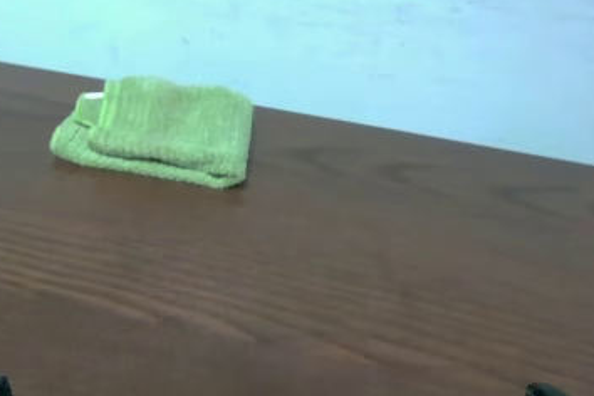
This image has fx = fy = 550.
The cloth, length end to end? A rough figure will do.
6in
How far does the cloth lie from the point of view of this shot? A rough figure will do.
19in
